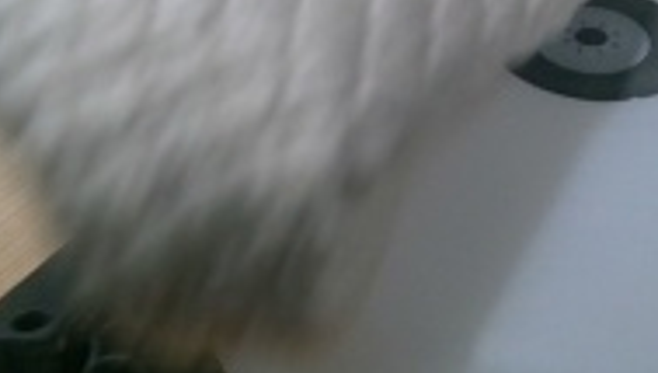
In this picture, how far from the camera is pixel (436, 186)? Report lengths in cm. Format: JSON
Answer: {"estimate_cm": 5.0}
Say the depth of pixel (113, 245). Report lengths in cm. Format: JSON
Answer: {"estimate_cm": 6.2}
Could you tell me how far apart pixel (544, 137) and pixel (221, 263) really are? Report lengths in cm. Format: JSON
Answer: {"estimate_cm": 2.7}
What distance separates pixel (342, 305) from the camera? Report lengths in cm. Format: JSON
Answer: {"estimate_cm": 4.8}
